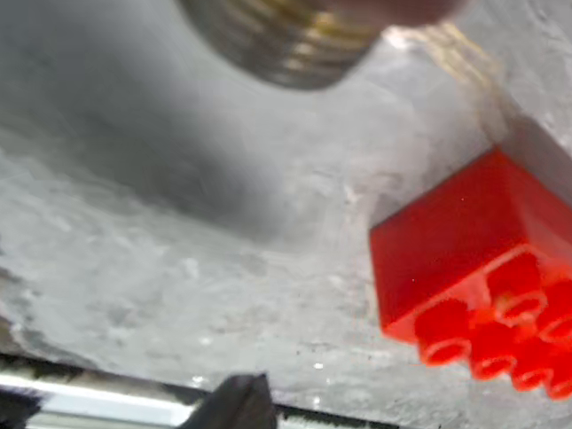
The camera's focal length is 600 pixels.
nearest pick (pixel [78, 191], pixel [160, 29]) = Pixel [160, 29].
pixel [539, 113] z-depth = 0.098 metres.
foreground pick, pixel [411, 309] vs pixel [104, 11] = Pixel [104, 11].
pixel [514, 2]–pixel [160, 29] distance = 0.047 metres.
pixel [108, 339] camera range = 0.146 metres.
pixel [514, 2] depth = 0.078 metres.
